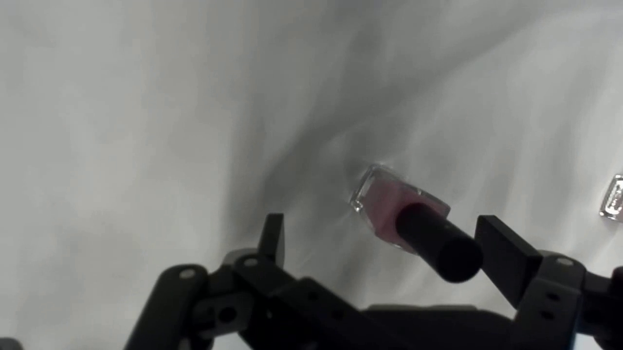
Q1. What's the span of the black cap seen at (438, 243) along its longest direction in centimeters?
A1. 3.8 centimeters

Q2. What width must the gripper clear to close on the black cap seen at (438, 243) in centimeters?
A2. 1.7 centimeters

Q3. closer to camera: the pink nail polish bottle seen at (384, 206) or the black cap seen at (438, 243)?
A3. The black cap

Q4. Compute the norm of the vector from the pink nail polish bottle seen at (384, 206) to the black cap seen at (438, 243). Use centimeters.
A4. 3.7 centimeters

